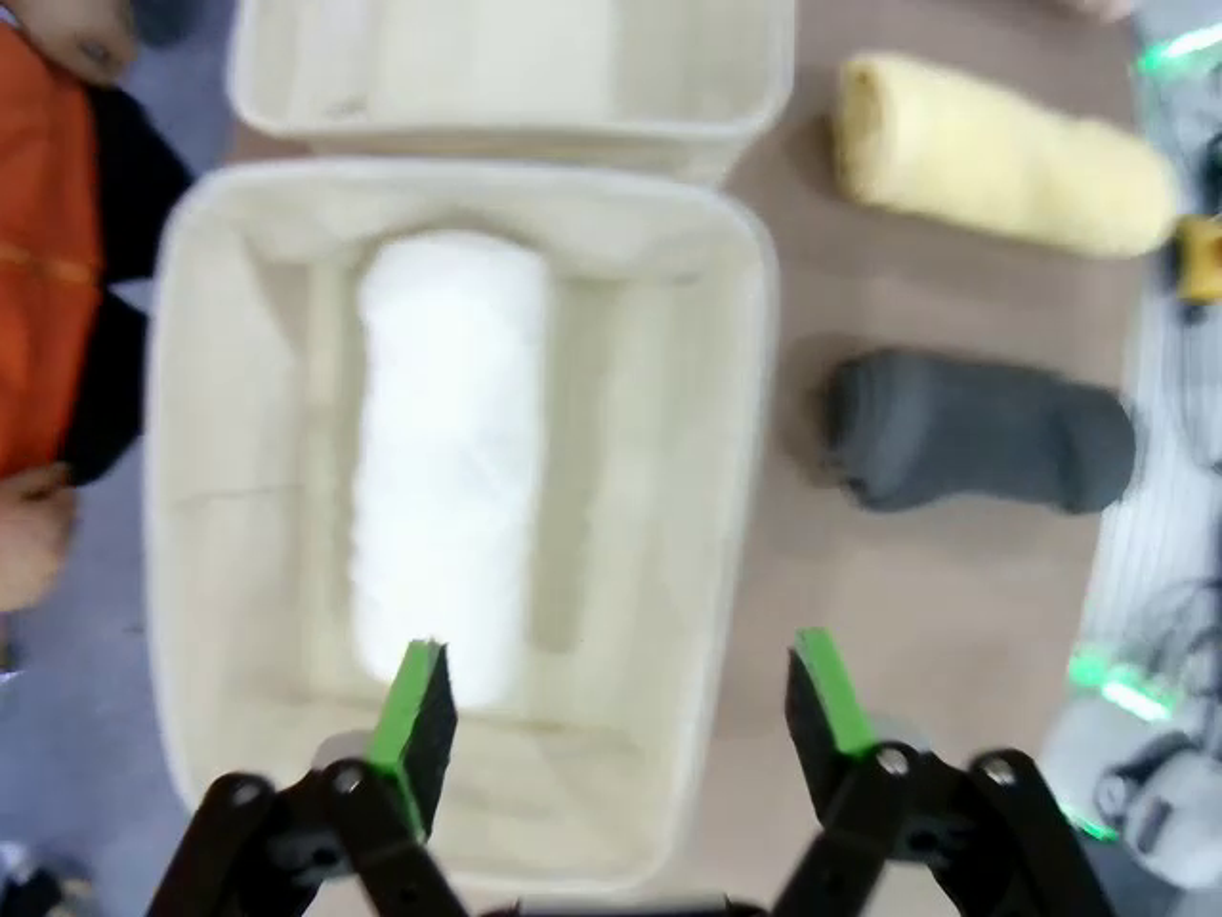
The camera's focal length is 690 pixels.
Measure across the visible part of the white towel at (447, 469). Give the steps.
Real size ≈ 8.4 cm
Edge pixels: (358, 466), (541, 473)
Size in the image = √((541 − 358)² + (473 − 466)²) = 183 px
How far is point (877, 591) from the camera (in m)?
0.396
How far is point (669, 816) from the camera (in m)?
0.259
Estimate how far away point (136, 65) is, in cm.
98.9
